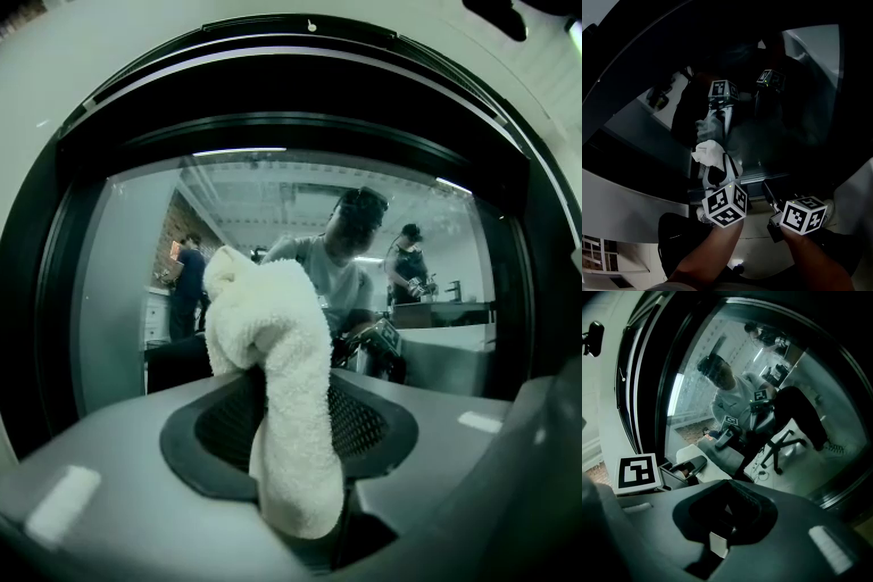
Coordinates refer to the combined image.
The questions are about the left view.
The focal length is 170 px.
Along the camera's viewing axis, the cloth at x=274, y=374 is 0.087m out.
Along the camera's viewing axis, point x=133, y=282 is 0.431m out.
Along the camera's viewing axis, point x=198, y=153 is 0.234m out.
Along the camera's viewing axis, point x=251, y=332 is 0.089m out.
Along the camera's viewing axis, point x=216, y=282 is 0.102m out.
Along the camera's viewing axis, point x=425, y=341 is 0.457m out.
